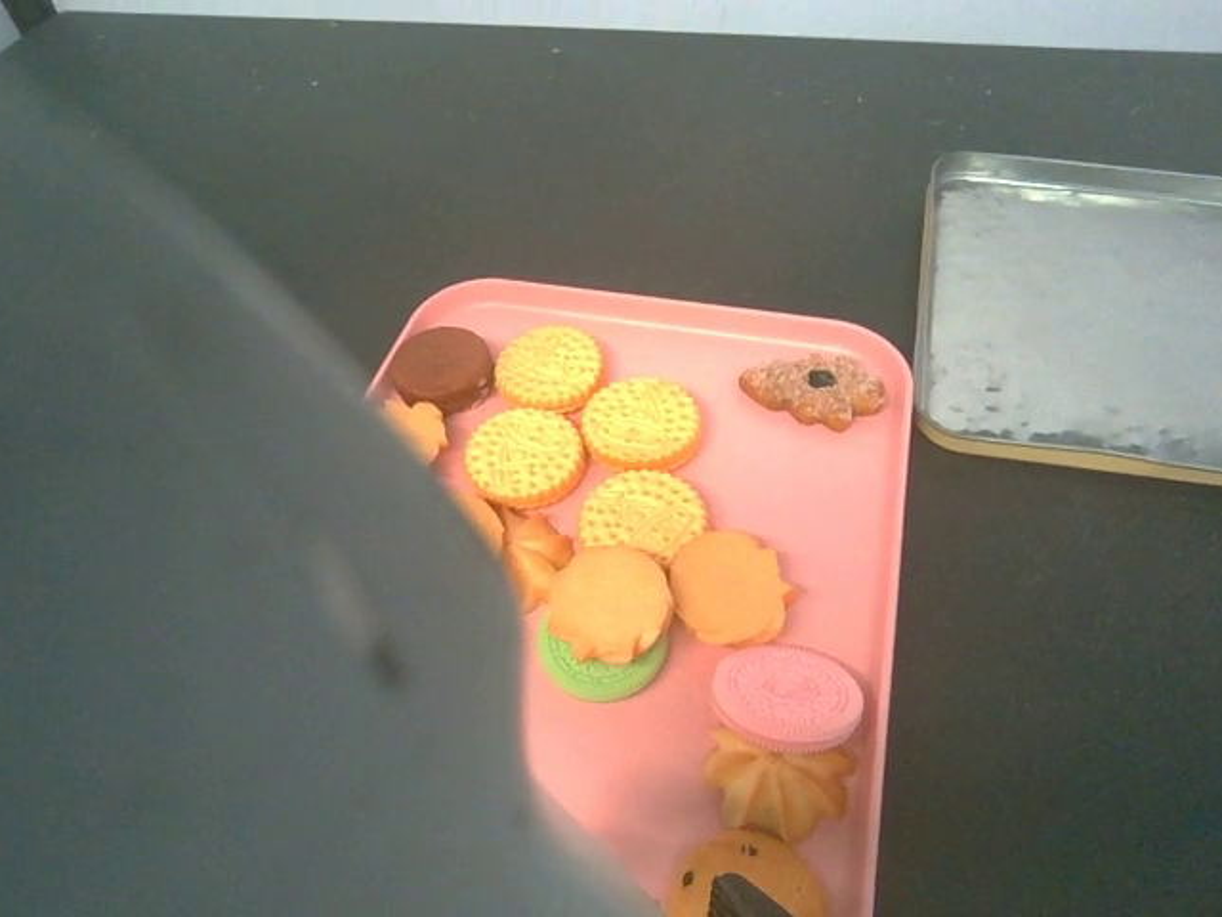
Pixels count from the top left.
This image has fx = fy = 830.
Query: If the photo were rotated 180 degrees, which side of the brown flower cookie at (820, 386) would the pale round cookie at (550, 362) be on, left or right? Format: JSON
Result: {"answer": "right"}
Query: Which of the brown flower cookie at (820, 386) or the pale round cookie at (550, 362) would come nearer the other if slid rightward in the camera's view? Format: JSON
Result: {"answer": "the pale round cookie"}
